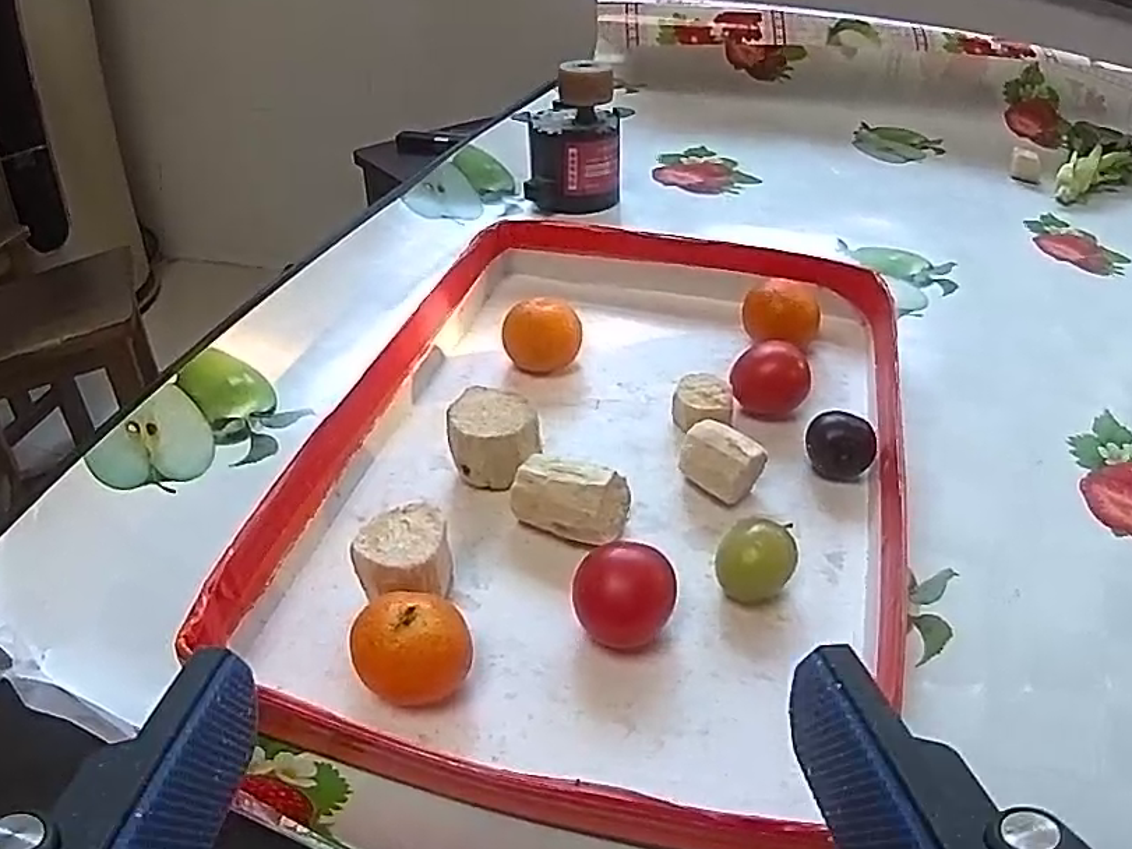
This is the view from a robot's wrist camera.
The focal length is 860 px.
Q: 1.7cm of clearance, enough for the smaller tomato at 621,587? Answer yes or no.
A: no
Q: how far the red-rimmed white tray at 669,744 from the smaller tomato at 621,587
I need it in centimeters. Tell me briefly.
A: Looks like 4.9cm.
